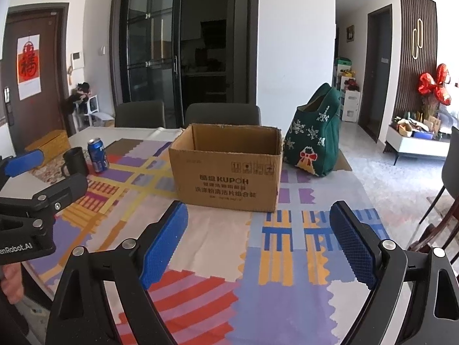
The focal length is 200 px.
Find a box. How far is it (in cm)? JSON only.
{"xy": [229, 167], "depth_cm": 38.9}
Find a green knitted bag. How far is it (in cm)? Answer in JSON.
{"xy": [311, 148], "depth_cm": 54.6}
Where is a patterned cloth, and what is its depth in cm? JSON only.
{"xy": [244, 277], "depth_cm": 28.5}
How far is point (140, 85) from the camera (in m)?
1.78
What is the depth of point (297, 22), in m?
1.31
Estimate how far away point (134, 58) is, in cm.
166.1
